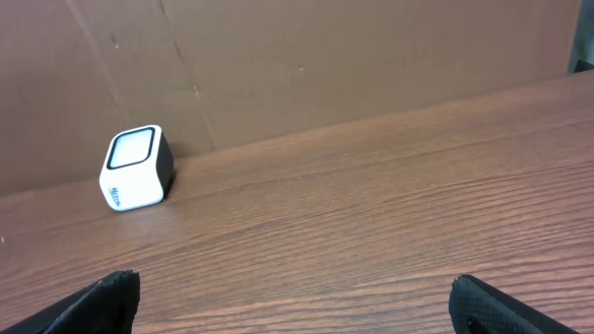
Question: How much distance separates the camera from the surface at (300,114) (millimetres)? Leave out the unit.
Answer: 625

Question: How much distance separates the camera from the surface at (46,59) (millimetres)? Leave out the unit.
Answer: 559

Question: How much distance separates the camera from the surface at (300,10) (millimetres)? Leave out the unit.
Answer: 540

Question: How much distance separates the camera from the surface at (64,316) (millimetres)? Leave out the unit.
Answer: 66

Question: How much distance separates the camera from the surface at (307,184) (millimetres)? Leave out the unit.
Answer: 469

